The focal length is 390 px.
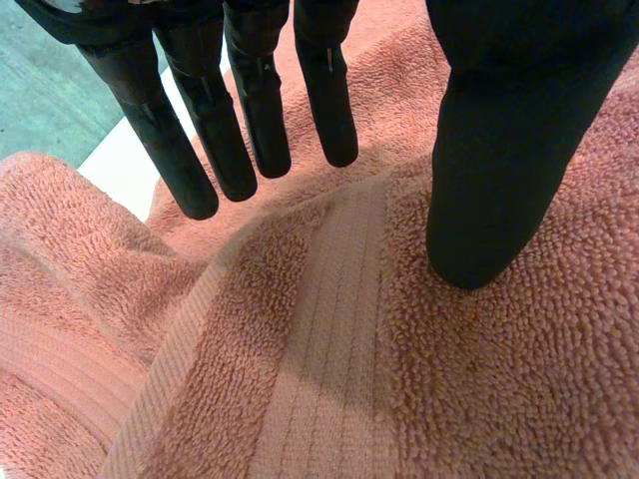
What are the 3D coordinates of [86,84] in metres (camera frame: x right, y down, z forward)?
(-0.319, -0.216, 0.529)

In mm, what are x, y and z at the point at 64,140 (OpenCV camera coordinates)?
(-342, -138, 520)

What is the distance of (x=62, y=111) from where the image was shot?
0.513 metres

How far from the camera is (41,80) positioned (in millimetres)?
493

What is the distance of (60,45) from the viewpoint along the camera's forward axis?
0.502 m

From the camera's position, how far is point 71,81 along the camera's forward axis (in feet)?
1.693

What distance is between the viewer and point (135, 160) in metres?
0.436

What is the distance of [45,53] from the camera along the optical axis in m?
0.492

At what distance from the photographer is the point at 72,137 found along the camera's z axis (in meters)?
0.526

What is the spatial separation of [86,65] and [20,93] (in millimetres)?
90

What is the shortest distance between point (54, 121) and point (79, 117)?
31mm

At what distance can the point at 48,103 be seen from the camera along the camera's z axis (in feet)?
1.643

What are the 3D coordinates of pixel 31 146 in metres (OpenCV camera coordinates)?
(-0.369, -0.124, 0.495)

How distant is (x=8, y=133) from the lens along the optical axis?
18.78 inches

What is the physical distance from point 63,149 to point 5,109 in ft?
0.235
